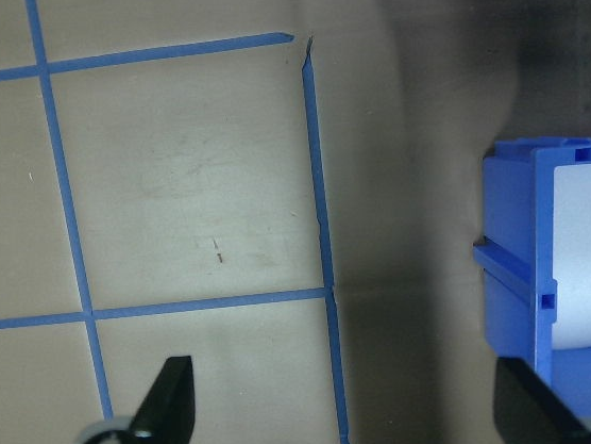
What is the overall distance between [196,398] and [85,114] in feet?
0.974

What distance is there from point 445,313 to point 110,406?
1.148 ft

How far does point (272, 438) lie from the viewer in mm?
506

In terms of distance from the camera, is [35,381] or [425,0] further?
[35,381]

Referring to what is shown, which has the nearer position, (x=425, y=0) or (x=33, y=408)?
(x=425, y=0)

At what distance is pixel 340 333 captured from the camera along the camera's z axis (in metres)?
0.482

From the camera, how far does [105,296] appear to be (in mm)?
485

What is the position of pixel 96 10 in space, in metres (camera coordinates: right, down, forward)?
(-0.178, -0.189, 0.433)

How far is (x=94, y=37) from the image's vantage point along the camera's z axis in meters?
0.438

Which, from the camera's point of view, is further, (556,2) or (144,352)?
(144,352)

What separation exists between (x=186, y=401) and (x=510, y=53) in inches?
16.19

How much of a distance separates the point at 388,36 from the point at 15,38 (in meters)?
0.336

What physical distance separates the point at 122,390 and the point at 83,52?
0.330m

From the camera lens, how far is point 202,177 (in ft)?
1.503

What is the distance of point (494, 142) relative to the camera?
440 mm

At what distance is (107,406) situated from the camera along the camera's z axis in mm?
507

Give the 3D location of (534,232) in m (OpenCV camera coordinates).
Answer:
(0.159, 0.007, 0.329)

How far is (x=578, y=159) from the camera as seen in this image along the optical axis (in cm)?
31.1

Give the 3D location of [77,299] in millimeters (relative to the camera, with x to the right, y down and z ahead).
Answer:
(-215, 76, 487)

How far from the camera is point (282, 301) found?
1.568 ft

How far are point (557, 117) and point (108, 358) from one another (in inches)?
18.99
